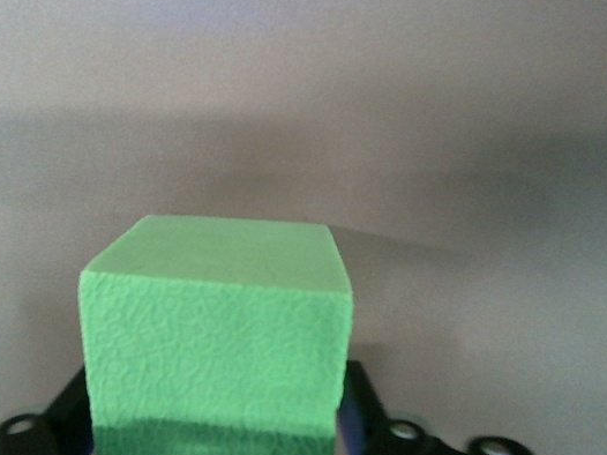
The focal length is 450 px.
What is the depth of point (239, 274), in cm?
10.2
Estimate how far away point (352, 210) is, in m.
0.15
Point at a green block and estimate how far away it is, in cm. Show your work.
Pixel: (217, 335)
Opposite edges: (83, 353), (347, 353)
Apparent size = 347 - 83 = 264 px
Real size ≈ 6.0 cm
Distance from the camera = focal length * real size / apparent size = 450 * 6.0 / 264 = 10.2 cm
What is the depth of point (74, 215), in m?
0.16
